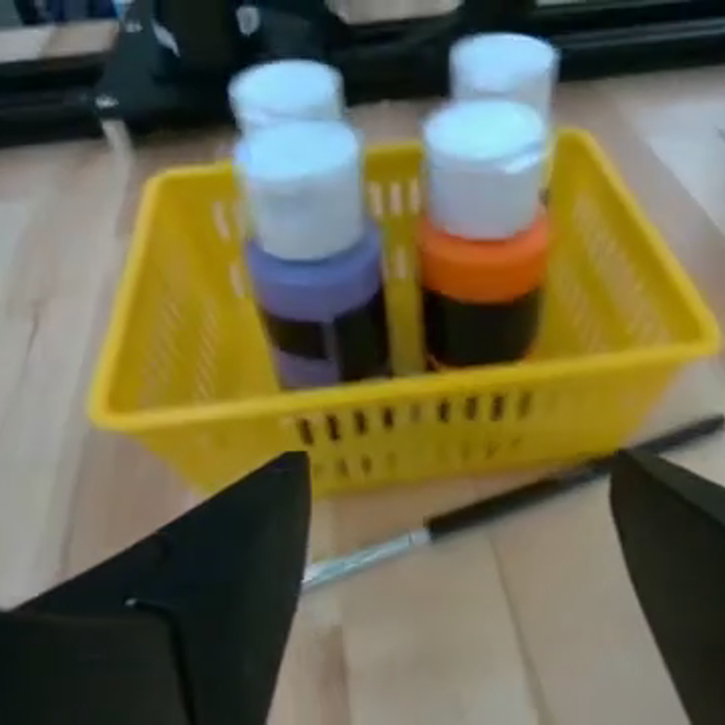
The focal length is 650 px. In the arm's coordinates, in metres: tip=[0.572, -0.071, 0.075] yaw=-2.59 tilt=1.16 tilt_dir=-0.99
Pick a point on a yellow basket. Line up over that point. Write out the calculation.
Yellow basket: at (200, 411)
Where the gripper would land: (475, 672)
Error right in the picture ≈ -0.061 m
Error up in the picture ≈ 0.036 m
Picture right, in the arm's axes = (cos(yaw), sin(yaw)) = (cos(-2.59), sin(-2.59)) = (-0.852, -0.524)
Picture up, in the arm's axes = (-sin(yaw), cos(yaw)) = (0.524, -0.852)
Move = error right × picture right + error up × picture up = -0.061 × (-0.852, -0.524) + 0.036 × (0.524, -0.852) = (0.071, 0.001) m
New position = tip + move = (0.572, -0.071) + (0.071, 0.001) = (0.643, -0.070) m
Distance to move = √(0.071² + 0.001²) = 0.071 m
Already lined up (within 0.02 m)? 0.071 ≥ 0.02, so no
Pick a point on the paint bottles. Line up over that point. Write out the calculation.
Paint bottles: at (482, 254)
Where the gripper would land: (475, 672)
Error right in the picture ≈ 0.006 m
Error up in the picture ≈ 0.063 m
Picture right, in the arm's axes = (cos(yaw), sin(yaw)) = (cos(-2.59), sin(-2.59)) = (-0.852, -0.524)
Picture up, in the arm's axes = (-sin(yaw), cos(yaw)) = (0.524, -0.852)
Move = error right × picture right + error up × picture up = 0.006 × (-0.852, -0.524) + 0.063 × (0.524, -0.852) = (0.028, -0.057) m
New position = tip + move = (0.572, -0.071) + (0.028, -0.057) = (0.600, -0.128) m
Distance to move = √(0.028² + (-0.057)²) = 0.064 m
Already lined up (within 0.02 m)? 0.064 ≥ 0.02, so no
